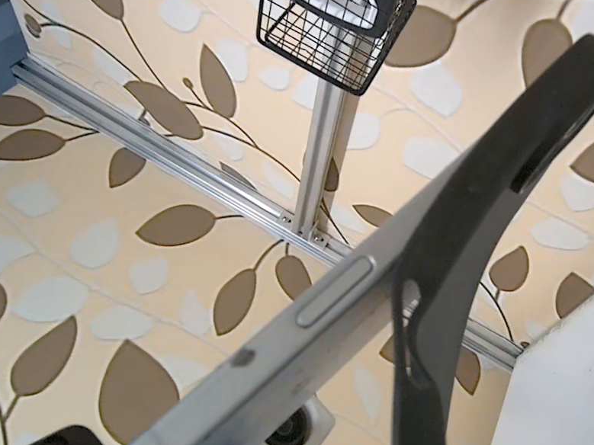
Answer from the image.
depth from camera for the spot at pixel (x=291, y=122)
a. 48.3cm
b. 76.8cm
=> b
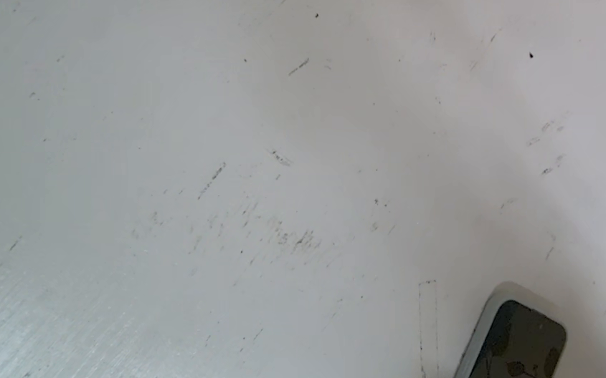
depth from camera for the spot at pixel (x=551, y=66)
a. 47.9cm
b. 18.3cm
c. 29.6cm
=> c
